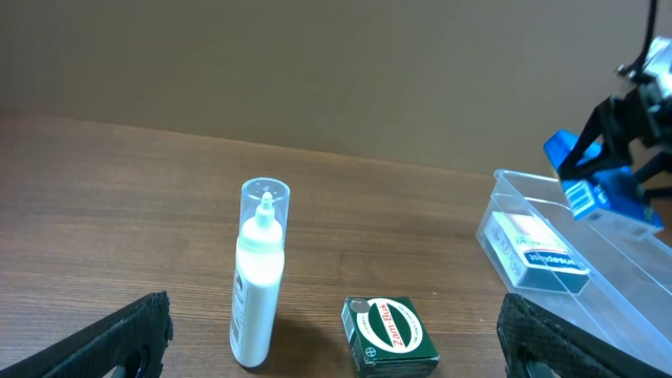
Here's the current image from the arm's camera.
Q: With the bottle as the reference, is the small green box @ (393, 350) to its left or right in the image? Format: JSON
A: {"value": "right"}
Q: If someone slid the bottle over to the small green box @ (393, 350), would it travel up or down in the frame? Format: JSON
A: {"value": "down"}
